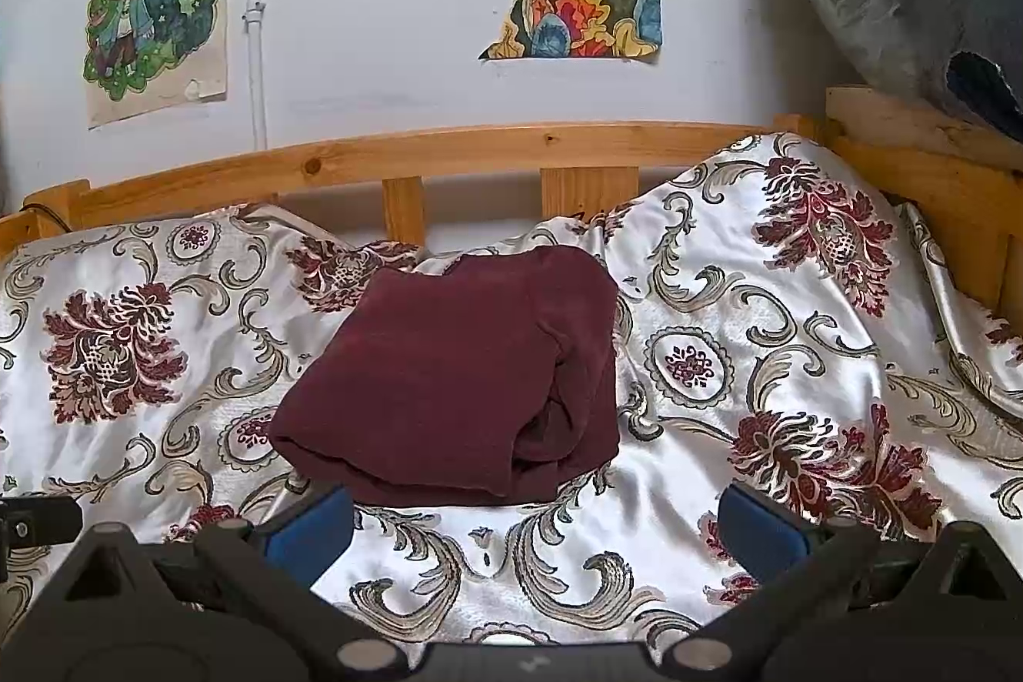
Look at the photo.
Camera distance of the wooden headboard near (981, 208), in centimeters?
38.3 centimeters

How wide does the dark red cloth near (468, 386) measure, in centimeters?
21.5 centimeters

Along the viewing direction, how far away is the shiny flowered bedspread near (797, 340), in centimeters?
39.3 centimeters

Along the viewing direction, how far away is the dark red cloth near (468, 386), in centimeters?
35.2 centimeters

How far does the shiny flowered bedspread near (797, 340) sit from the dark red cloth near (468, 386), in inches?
9.5 inches

